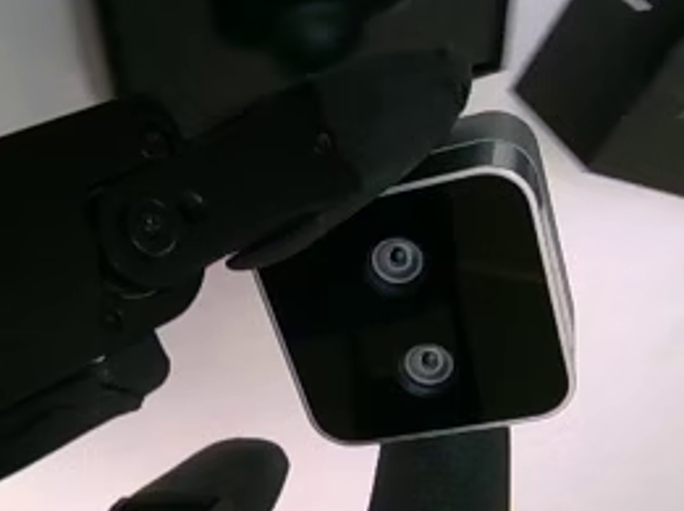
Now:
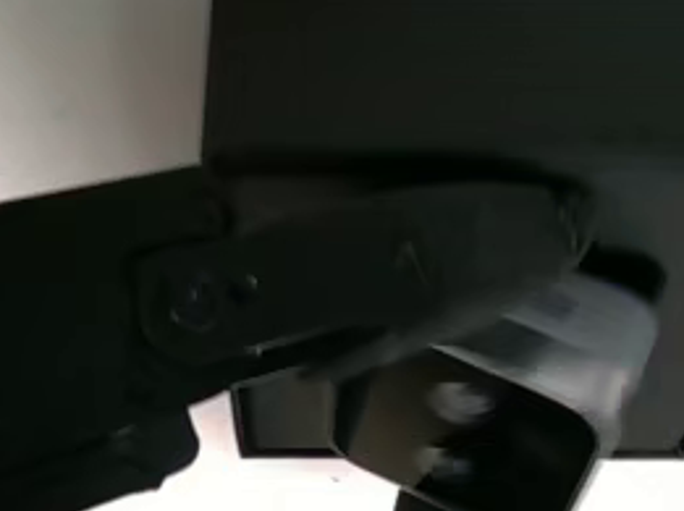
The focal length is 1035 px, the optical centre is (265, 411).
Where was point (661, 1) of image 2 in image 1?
out of view
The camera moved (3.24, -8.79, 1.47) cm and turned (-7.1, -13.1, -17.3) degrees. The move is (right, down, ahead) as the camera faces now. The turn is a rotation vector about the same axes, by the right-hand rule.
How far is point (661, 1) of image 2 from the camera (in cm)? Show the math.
In image 1: out of view, so can't triangulate
Estimated depth ~ 13.4 cm
